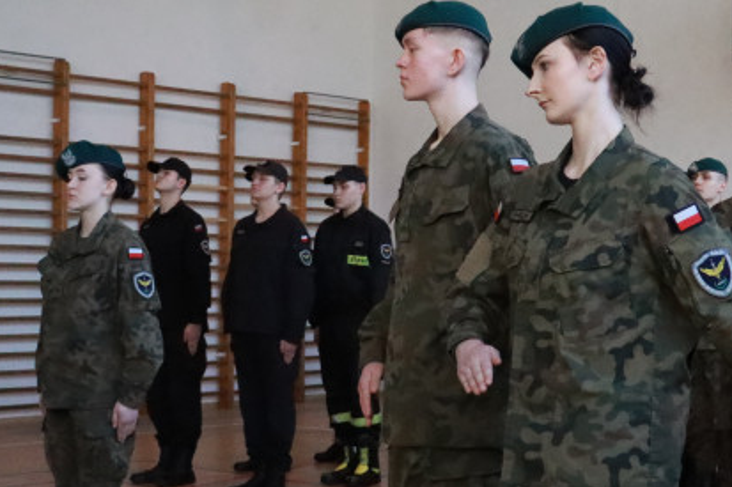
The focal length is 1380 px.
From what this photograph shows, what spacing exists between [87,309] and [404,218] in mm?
1635

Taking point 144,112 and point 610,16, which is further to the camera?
point 144,112

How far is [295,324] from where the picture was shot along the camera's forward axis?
24.2 feet

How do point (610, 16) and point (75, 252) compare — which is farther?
point (75, 252)

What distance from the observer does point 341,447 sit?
8.28 meters

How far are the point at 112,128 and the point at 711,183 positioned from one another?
18.6 ft

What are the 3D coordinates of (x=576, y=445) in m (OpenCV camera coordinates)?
(0.36, 0.34, 2.30)

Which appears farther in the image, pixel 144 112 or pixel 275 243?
pixel 144 112

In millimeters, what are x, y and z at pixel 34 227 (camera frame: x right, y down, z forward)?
(-2597, -112, 11314)

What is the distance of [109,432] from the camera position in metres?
4.28

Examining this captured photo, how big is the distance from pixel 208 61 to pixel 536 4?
2928 millimetres

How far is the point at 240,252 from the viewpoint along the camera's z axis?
24.7ft

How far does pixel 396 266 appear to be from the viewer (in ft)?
10.1

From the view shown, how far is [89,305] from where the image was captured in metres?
4.39

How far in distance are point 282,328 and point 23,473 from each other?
1.98 metres

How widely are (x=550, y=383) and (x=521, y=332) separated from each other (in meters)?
0.13

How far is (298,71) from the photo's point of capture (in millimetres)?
12963

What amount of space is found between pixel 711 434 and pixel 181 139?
28.8 feet

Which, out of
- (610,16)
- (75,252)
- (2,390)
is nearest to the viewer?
(610,16)

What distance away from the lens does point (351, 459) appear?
7699 mm

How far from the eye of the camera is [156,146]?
469 inches

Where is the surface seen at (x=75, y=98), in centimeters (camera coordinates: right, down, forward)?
(-229, -114, 1142)

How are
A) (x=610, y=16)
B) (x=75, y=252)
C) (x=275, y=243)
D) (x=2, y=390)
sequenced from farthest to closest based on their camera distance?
(x=2, y=390), (x=275, y=243), (x=75, y=252), (x=610, y=16)
